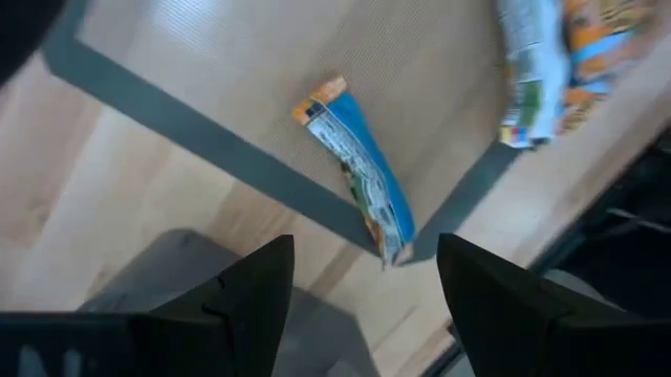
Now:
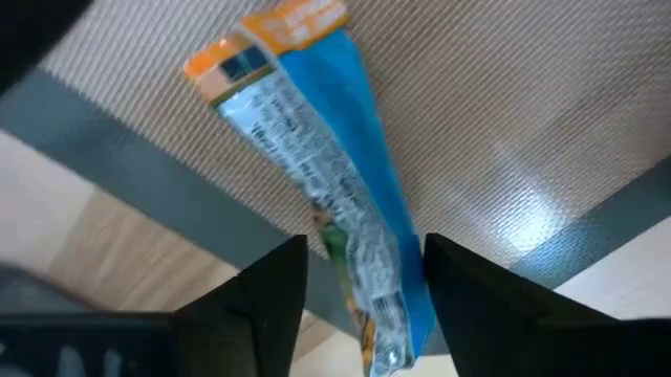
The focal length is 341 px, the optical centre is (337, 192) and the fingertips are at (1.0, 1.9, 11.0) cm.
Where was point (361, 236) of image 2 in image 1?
[367, 176]
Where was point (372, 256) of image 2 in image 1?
[374, 184]
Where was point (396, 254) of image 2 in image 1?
[383, 181]
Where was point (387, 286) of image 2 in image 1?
[383, 200]
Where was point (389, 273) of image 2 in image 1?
[383, 193]
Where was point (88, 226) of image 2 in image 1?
[231, 201]
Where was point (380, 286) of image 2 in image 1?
[379, 200]
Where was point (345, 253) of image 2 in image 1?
[360, 184]
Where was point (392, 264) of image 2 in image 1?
[384, 187]
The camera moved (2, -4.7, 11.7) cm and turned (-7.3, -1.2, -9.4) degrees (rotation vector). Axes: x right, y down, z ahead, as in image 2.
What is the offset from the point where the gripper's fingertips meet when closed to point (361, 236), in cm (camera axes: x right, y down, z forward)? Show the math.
In image 1: (367, 176)
Lens distortion: small
Without the rotation = (367, 176) rotated by (7.3, 1.2, 9.4) degrees = (380, 138)
Shift in y = 138 − 236 = -98 px
Pixels from centre = 138 − 192 = -54 px
Depth = (focal length × move down − pixels from centre × move ahead) / shift = (341 × (-4.7) − (-54) × 11.7) / (-98) = (-1602.7 − (-631.8)) / (-98) = -970.9 / (-98) = 9.9 cm
Right of the camera = (x − centre x) × depth / focal length = (361 − 337) × 9.9 / 341 = 0.7 cm
Down from the camera = (y − centre y) × depth / focal length = (236 − 192) × 9.9 / 341 = 1.3 cm
Offset = (right, down, depth) − fingertips = (0.7, 1.3, 9.9) − (1.0, 1.9, 11.0) = (-0.3, -0.6, -1.1) cm
Between the fingers? yes
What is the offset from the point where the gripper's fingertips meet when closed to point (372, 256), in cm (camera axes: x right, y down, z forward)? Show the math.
In image 1: (374, 184)
Lens distortion: small
Without the rotation = (374, 184) rotated by (7.3, 1.2, 9.4) degrees = (386, 147)
Shift in y = 147 − 256 = -109 px
Pixels from centre = 147 − 192 = -45 px
Depth = (focal length × move down − pixels from centre × move ahead) / shift = (341 × (-4.7) − (-45) × 11.7) / (-109) = (-1602.7 − (-526.5)) / (-109) = -1076.2 / (-109) = 9.9 cm
Right of the camera = (x − centre x) × depth / focal length = (372 − 337) × 9.9 / 341 = 1.0 cm
Down from the camera = (y − centre y) × depth / focal length = (256 − 192) × 9.9 / 341 = 1.9 cm
Offset = (right, down, depth) − fingertips = (1.0, 1.9, 9.9) − (1.0, 1.9, 11.0) = (0.0, 0.0, -1.1) cm
Between the fingers? yes
